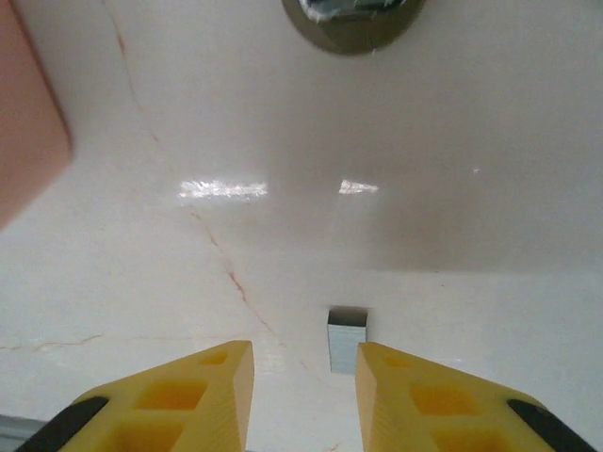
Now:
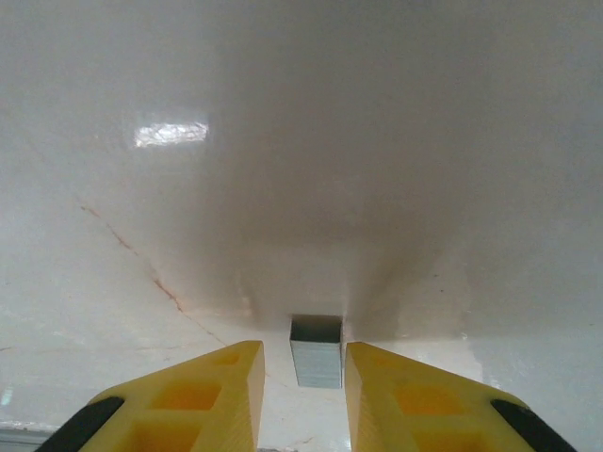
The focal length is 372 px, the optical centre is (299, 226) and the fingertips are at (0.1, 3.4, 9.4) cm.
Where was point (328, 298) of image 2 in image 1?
[358, 292]
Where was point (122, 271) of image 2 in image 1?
[206, 265]
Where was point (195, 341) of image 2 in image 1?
[249, 329]
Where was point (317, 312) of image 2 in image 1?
[351, 304]
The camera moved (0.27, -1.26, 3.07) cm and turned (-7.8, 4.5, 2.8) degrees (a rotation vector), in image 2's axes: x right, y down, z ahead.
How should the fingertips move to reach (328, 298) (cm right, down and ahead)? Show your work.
Match in image 1: (358, 292)
Lens distortion: small
Corrected for the turn = (358, 292) rotated by (7.8, -4.5, -2.8) degrees = (330, 238)
Disparity in y = 238 − 298 = -60 px
Pixels from centre = 238 − 226 = 12 px
Depth = (focal length × move down − pixels from centre × move ahead) ÷ disparity = (372 × (-1.26) − 12 × 3.07) ÷ (-60) = (-468.72 − 36.84) ÷ (-60) = -505.56 ÷ (-60) = 8.4 cm
Right of the camera = (x − centre x) × depth ÷ focal length = (328 − 299) × 8.4 ÷ 372 = 0.7 cm
Down from the camera = (y − centre y) × depth ÷ focal length = (298 − 226) × 8.4 ÷ 372 = 1.6 cm
From the fingertips = (right, down, depth) − fingertips = (0.7, 1.6, 8.4) − (0.1, 3.4, 9.4) = (0.6, -1.8, -1.0) cm
Between the fingers? no
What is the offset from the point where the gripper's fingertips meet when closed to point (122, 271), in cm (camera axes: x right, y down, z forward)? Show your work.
Match in image 1: (206, 265)
Lens distortion: small
Corrected for the turn = (206, 265) rotated by (7.8, -4.5, -2.8) degrees = (176, 220)
Disparity in x = 176 − 122 = 54 px
Pixels from centre = 176 − 299 = -123 px
Depth = (focal length × move right − pixels from centre × move ahead) ÷ disparity = (372 × 0.27 − (-123) × 3.07) ÷ 54 = (100.44 − (-377.61)) ÷ 54 = 478.05 ÷ 54 = 8.9 cm
Right of the camera = (x − centre x) × depth ÷ focal length = (122 − 299) × 8.9 ÷ 372 = -4.2 cm
Down from the camera = (y − centre y) × depth ÷ focal length = (271 − 226) × 8.9 ÷ 372 = 1.1 cm
From the fingertips = (right, down, depth) − fingertips = (-4.2, 1.1, 8.9) − (0.1, 3.4, 9.4) = (-4.3, -2.3, -0.5) cm
Between the fingers? no
